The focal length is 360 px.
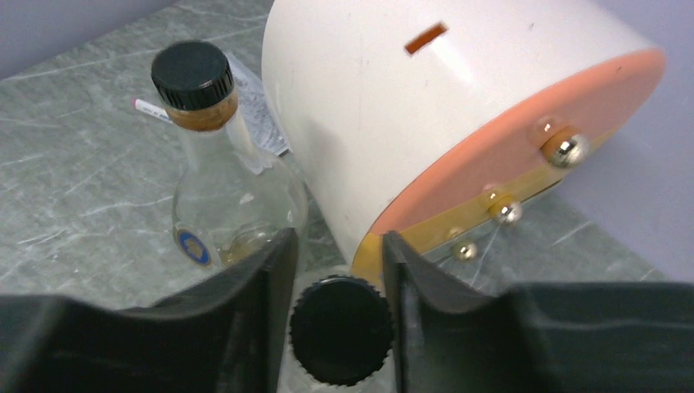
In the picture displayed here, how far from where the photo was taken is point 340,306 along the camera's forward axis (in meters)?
0.090

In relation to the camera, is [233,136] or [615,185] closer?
[233,136]

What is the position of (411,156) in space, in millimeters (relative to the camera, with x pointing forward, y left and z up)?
(165, -27, 18)

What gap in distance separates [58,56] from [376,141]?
499 mm

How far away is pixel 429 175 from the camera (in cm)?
16.1

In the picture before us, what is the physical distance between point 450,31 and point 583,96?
0.224 feet

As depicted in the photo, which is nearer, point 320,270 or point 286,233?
point 286,233

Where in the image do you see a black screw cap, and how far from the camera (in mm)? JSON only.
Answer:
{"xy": [341, 330], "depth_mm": 90}

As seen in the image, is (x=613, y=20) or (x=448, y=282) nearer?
(x=448, y=282)

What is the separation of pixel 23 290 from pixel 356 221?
13.06 inches

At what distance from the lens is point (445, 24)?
17.4cm

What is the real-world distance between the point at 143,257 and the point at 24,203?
140mm

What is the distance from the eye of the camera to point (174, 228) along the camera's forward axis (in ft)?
0.706

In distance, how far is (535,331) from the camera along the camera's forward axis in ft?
0.104

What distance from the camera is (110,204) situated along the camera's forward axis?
36.6cm

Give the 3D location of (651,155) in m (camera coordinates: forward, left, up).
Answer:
(0.338, -0.288, 0.038)

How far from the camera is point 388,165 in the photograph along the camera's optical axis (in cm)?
17.3

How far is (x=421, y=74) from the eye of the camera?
168 millimetres
